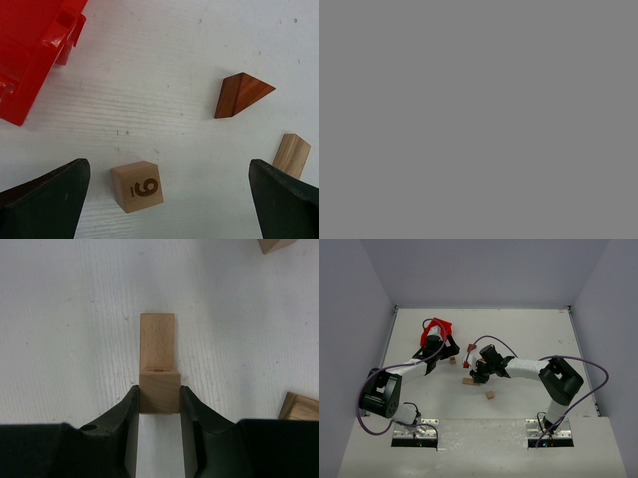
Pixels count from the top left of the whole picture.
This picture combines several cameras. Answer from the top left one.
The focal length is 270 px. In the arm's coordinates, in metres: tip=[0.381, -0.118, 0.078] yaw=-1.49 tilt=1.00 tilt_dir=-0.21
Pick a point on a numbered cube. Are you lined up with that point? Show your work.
Numbered cube: pixel (137, 186)
Going straight down, the gripper lands at: (141, 173)
Error right in the image ≈ -0.002 m
Error up in the image ≈ -0.010 m
Image right, in the arm's axes = (cos(yaw), sin(yaw)) = (cos(-1.49), sin(-1.49)) = (0.081, -0.997)
Image up, in the arm's axes = (-sin(yaw), cos(yaw)) = (0.997, 0.081)
Move = error right × image right + error up × image up = -0.002 × (0.081, -0.997) + (-0.010) × (0.997, 0.081) = (-0.010, 0.001) m
Target = tip + move = (0.381, -0.118) + (-0.010, 0.001) = (0.371, -0.117) m
Distance to move = √((-0.010)² + 0.001²) = 0.010 m
Lined up (within 0.02 m)? 0.010 < 0.02, so yes
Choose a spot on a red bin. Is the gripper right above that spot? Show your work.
Red bin: pixel (20, 36)
Going straight down, the gripper lands at: (141, 173)
Error right in the image ≈ -0.084 m
Error up in the image ≈ 0.095 m
Image right, in the arm's axes = (cos(yaw), sin(yaw)) = (cos(-1.49), sin(-1.49)) = (0.081, -0.997)
Image up, in the arm's axes = (-sin(yaw), cos(yaw)) = (0.997, 0.081)
Move = error right × image right + error up × image up = -0.084 × (0.081, -0.997) + 0.095 × (0.997, 0.081) = (0.088, 0.091) m
Target = tip + move = (0.381, -0.118) + (0.088, 0.091) = (0.469, -0.027) m
Distance to move = √(0.088² + 0.091²) = 0.127 m
Lined up (within 0.02 m)? 0.127 ≥ 0.02, so no
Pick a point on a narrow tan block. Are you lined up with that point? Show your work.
Narrow tan block: pixel (292, 154)
Going straight down, the gripper lands at: (141, 173)
Error right in the image ≈ 0.172 m
Error up in the image ≈ 0.015 m
Image right, in the arm's axes = (cos(yaw), sin(yaw)) = (cos(-1.49), sin(-1.49)) = (0.081, -0.997)
Image up, in the arm's axes = (-sin(yaw), cos(yaw)) = (0.997, 0.081)
Move = error right × image right + error up × image up = 0.172 × (0.081, -0.997) + 0.015 × (0.997, 0.081) = (0.029, -0.170) m
Target = tip + move = (0.381, -0.118) + (0.029, -0.170) = (0.410, -0.288) m
Distance to move = √(0.029² + (-0.170)²) = 0.172 m
Lined up (within 0.02 m)? 0.172 ≥ 0.02, so no
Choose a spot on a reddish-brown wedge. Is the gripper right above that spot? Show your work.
Reddish-brown wedge: pixel (240, 95)
Going straight down, the gripper lands at: (141, 173)
Error right in the image ≈ 0.088 m
Error up in the image ≈ 0.066 m
Image right, in the arm's axes = (cos(yaw), sin(yaw)) = (cos(-1.49), sin(-1.49)) = (0.081, -0.997)
Image up, in the arm's axes = (-sin(yaw), cos(yaw)) = (0.997, 0.081)
Move = error right × image right + error up × image up = 0.088 × (0.081, -0.997) + 0.066 × (0.997, 0.081) = (0.073, -0.082) m
Target = tip + move = (0.381, -0.118) + (0.073, -0.082) = (0.454, -0.200) m
Distance to move = √(0.073² + (-0.082)²) = 0.110 m
Lined up (within 0.02 m)? 0.110 ≥ 0.02, so no
